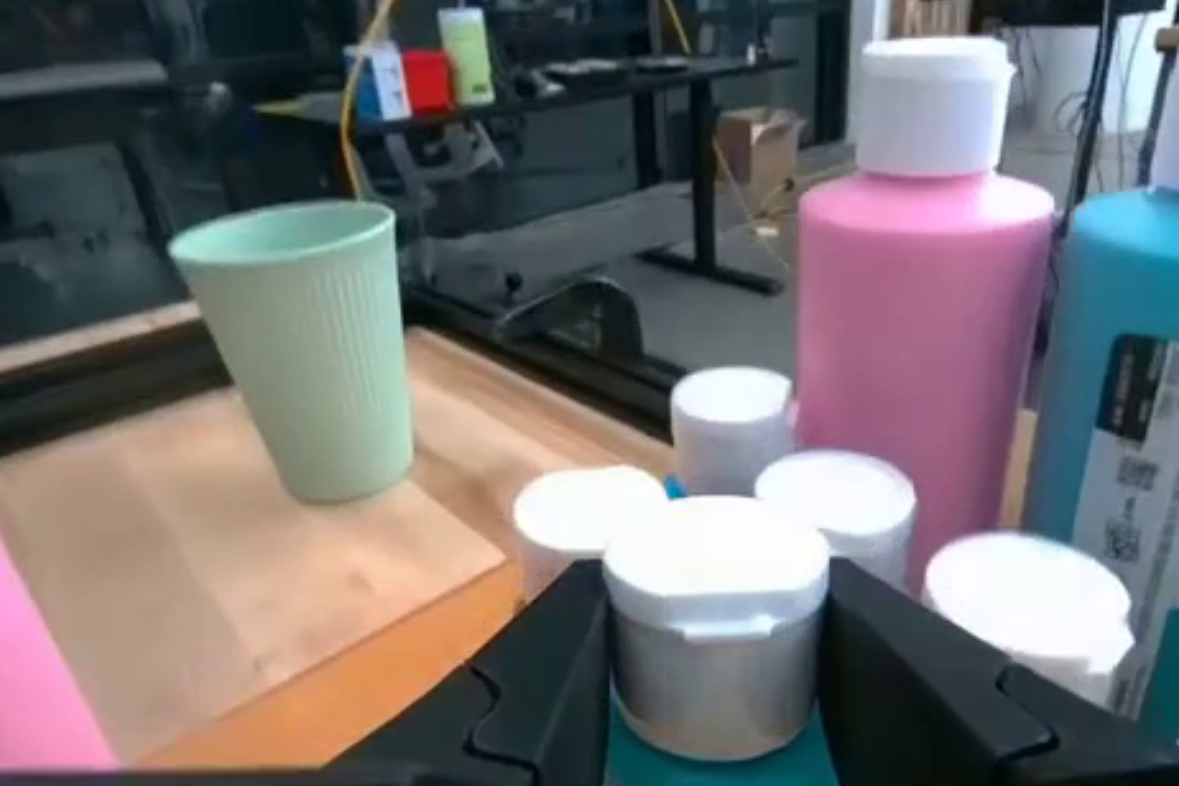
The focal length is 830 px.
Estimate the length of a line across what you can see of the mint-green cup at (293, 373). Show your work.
Actual size: about 12.3 cm
Opposite edges: (279, 207), (304, 500)
Size in pixels = sqrt((304 - 279)^2 + (500 - 207)^2) = 294 px
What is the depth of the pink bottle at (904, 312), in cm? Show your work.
Actual size: about 4.5 cm
Opposite edges: (798, 312), (1033, 314)
Size in pixels = sqrt((1033 - 798)^2 + (314 - 312)^2) = 235 px
Distance = focal length * actual size / size in pixels = 830 * 4.5 / 235 = 15.9 cm
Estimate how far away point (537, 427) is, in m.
0.39
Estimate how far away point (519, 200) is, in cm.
382.9
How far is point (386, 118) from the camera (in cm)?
197.3
